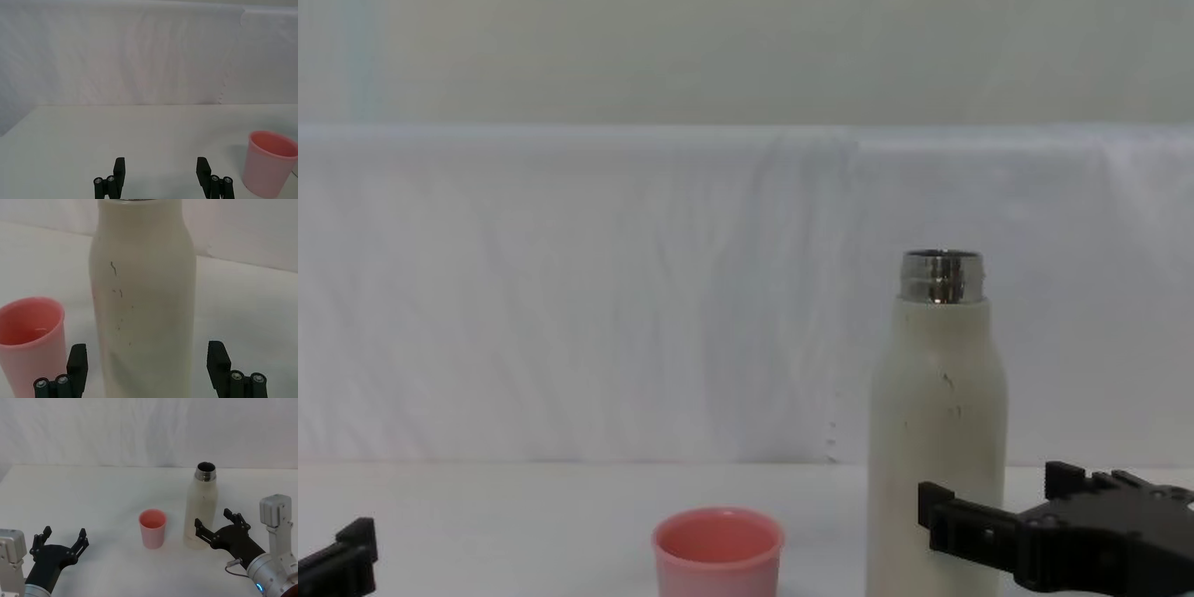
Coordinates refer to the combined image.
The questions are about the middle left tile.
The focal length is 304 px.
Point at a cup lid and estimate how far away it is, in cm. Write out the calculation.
Pixel: (29, 345)
Opposite edges: (1, 365), (64, 333)
Apparent span = √((64 - 1)² + (365 - 333)²) = 71 px
Real span ≈ 5.7 cm
Distance from the camera = focal length · real span / apparent span = 304 · 5.7 / 71 = 24.4 cm
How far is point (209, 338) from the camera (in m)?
0.35
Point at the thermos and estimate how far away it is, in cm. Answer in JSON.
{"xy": [141, 288], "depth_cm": 17.0}
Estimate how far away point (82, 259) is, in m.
0.55
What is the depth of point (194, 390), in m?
0.29
